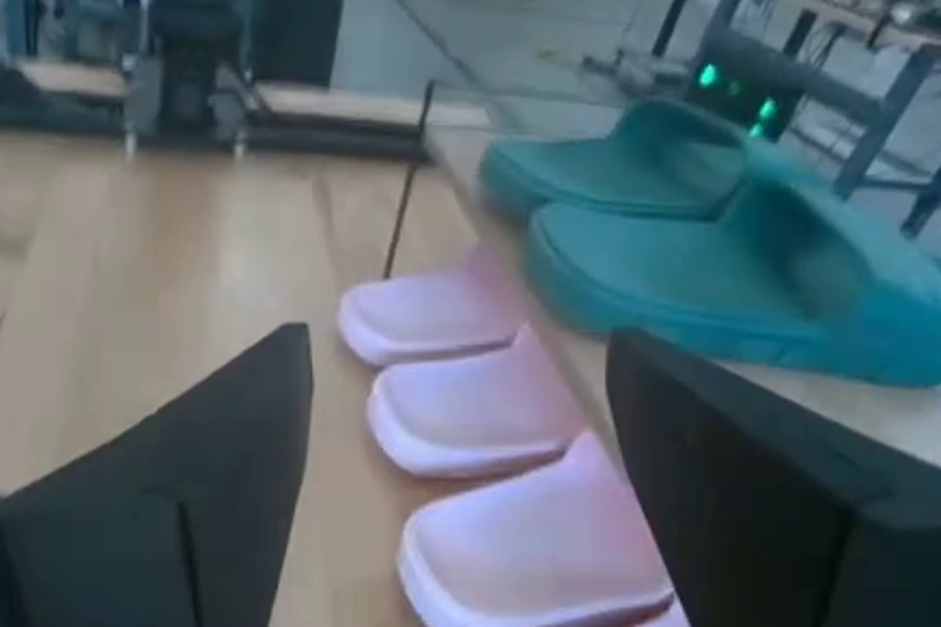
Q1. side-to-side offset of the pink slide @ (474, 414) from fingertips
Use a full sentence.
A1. To line the gripper up with the pink slide @ (474, 414), it needs to move 2.0 in to the right.

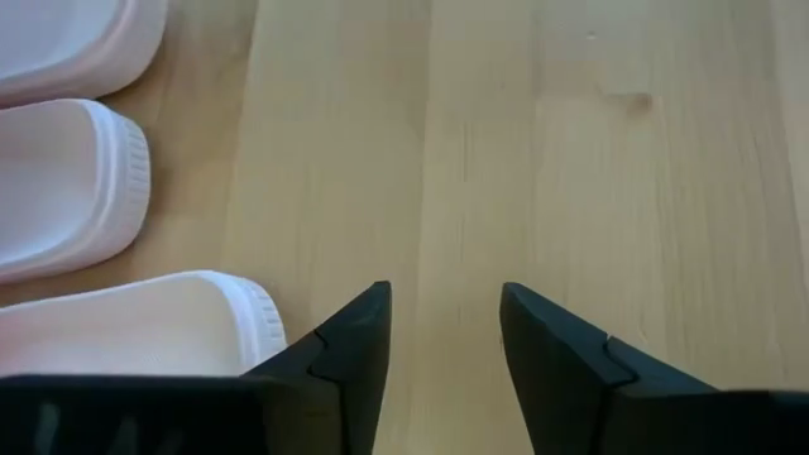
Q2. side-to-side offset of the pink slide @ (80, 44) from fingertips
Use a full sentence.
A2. To line the gripper up with the pink slide @ (80, 44), it needs to move 6.7 in to the left.

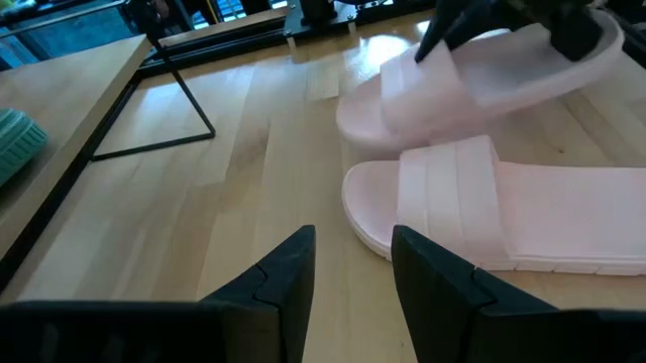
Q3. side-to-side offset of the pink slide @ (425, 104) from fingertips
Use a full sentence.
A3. To line the gripper up with the pink slide @ (425, 104), it needs to move 3.0 in to the right.

